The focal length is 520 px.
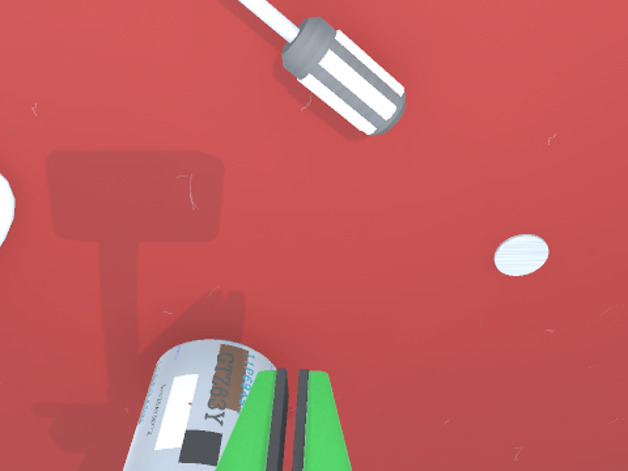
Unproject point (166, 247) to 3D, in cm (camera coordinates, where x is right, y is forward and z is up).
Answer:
(-7.1, 25.2, -0.6)

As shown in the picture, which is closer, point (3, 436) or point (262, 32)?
point (262, 32)

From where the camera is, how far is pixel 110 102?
0.206 m

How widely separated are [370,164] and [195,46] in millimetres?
83

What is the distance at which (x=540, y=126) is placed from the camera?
208 millimetres

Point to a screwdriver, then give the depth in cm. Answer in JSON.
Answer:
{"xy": [336, 71], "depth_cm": 17.4}

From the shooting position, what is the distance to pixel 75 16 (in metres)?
0.186

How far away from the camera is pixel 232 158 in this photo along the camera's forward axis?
0.725 ft

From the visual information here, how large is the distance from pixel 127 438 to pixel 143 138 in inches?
9.36

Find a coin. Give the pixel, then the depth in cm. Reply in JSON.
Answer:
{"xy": [521, 254], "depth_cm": 24.8}

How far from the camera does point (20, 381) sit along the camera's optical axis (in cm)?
32.2

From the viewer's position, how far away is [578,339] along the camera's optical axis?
288 millimetres

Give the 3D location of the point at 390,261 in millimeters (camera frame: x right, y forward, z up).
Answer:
(37, 255, -12)

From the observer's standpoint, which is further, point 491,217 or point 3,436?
point 3,436

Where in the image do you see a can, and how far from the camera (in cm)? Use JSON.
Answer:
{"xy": [194, 404], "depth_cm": 25.6}

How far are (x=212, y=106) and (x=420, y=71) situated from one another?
0.081 m

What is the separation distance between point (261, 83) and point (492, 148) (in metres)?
0.098

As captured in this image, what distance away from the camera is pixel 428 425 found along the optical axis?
0.344m

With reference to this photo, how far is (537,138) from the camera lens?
21.1 cm

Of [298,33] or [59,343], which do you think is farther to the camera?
[59,343]
